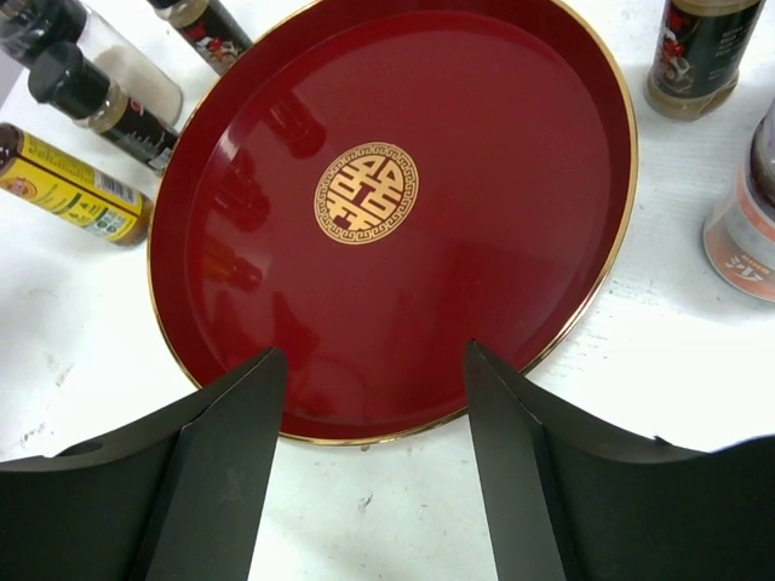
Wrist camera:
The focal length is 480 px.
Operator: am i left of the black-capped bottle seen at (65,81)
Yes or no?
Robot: No
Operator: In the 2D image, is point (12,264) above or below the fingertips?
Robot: Point (12,264) appears above the fingertips in the 2D image.
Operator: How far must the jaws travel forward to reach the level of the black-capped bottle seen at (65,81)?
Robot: About 19.6 centimetres along the axis.
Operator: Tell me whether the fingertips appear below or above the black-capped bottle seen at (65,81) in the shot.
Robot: In the shot, the fingertips are below the black-capped bottle seen at (65,81).
